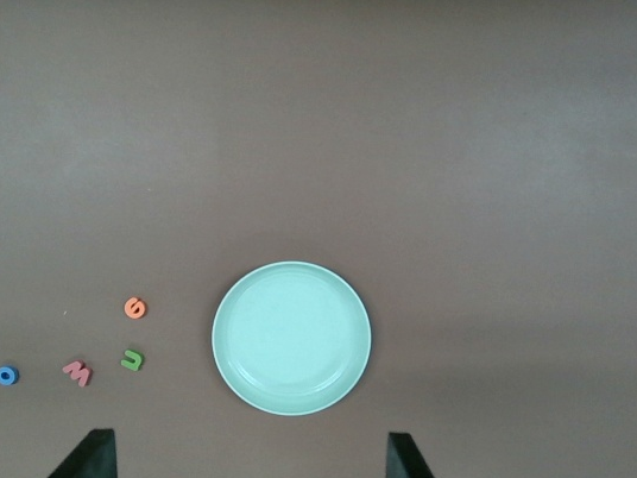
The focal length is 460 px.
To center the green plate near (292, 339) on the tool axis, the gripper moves 0.9 inches right and 2.9 inches down.
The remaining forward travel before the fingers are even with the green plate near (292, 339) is 16.7 inches.
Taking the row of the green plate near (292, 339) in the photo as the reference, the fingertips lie below it.
